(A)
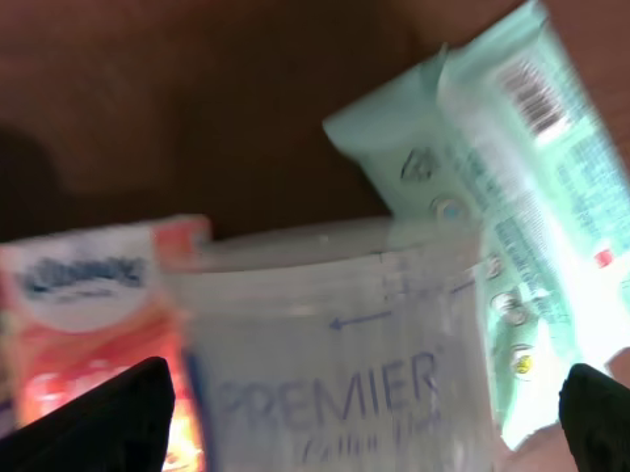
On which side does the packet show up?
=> left
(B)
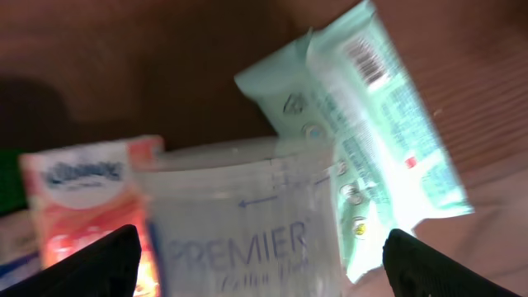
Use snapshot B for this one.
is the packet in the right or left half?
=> left
